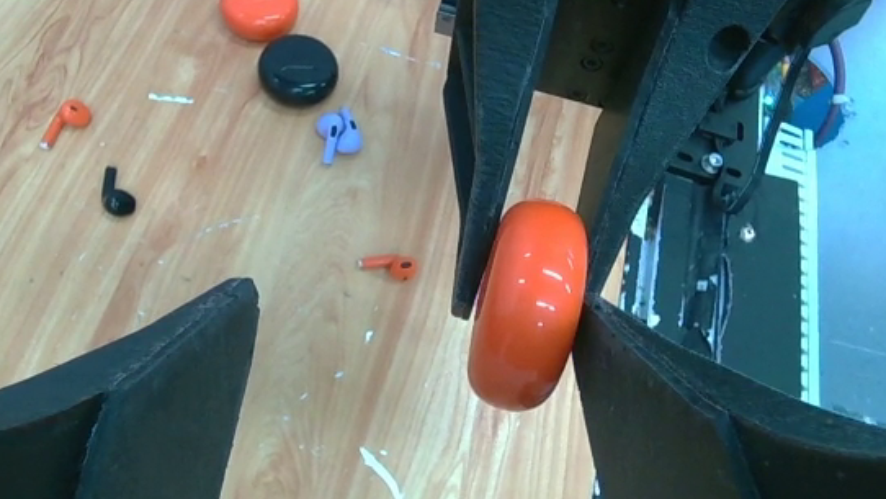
Which side of the fingers is the orange puck near (259,0) on, and how far over?
a. right 4.0 in
b. left 4.0 in
=> b
Looking at the image, is the orange earbud near (72,115) situated on the gripper's left or right?
a. left
b. right
=> a
Is the gripper going to be short of the orange puck near (259,0) even after moving 6 in in the direction it points?
a. Yes
b. No
=> a
